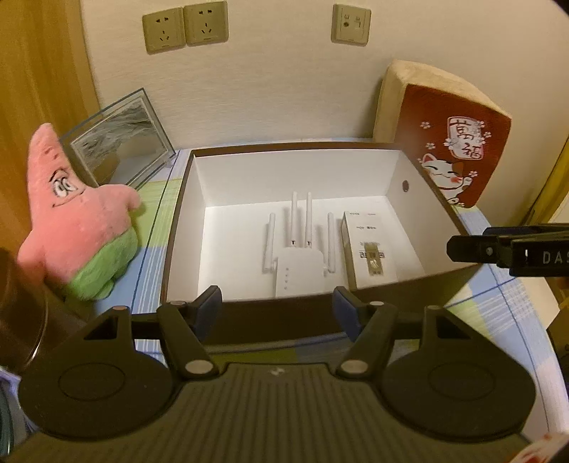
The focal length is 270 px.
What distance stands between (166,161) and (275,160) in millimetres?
282

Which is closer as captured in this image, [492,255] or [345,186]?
[492,255]

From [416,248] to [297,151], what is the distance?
0.241m

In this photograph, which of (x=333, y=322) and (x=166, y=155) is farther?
(x=166, y=155)

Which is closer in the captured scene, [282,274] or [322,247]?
[282,274]

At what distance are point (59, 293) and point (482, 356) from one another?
390 mm

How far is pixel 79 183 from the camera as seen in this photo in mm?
291

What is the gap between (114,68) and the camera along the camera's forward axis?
0.405 m

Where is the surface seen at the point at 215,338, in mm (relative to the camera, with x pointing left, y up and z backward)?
(69, -126, -271)

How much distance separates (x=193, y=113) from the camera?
1.727 ft

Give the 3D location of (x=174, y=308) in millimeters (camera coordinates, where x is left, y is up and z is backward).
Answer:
(40, -32, -93)

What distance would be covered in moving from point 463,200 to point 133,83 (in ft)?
2.412

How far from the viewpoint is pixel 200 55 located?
17.14 inches

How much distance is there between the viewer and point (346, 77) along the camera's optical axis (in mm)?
512

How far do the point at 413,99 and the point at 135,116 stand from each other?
512mm

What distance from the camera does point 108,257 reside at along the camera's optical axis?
0.948ft

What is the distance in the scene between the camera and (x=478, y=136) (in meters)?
0.349

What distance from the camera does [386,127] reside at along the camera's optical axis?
45.8 centimetres

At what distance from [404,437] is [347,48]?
2.014ft

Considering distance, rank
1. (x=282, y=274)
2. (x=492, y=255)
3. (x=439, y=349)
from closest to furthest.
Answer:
(x=439, y=349)
(x=492, y=255)
(x=282, y=274)

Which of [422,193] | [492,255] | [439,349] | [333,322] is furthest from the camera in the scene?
[422,193]

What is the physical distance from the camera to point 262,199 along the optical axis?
0.449 m

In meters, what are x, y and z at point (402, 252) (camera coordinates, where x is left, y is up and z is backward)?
(-0.198, -0.042, -0.385)
